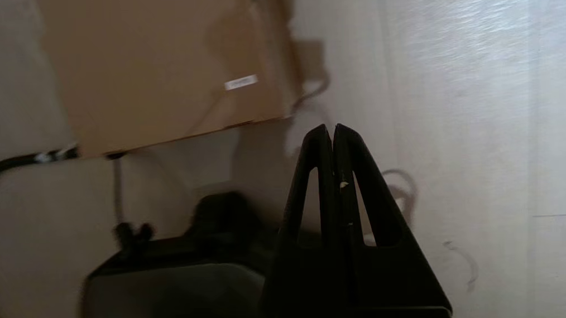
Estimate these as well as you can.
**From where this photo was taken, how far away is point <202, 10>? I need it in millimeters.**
442 millimeters

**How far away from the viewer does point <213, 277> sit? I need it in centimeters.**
49.1 centimeters

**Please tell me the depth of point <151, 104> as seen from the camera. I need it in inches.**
19.9 inches

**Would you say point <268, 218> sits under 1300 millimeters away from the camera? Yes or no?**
yes

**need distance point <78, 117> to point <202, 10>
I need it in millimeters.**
256 millimeters

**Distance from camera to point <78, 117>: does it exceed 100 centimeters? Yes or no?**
no

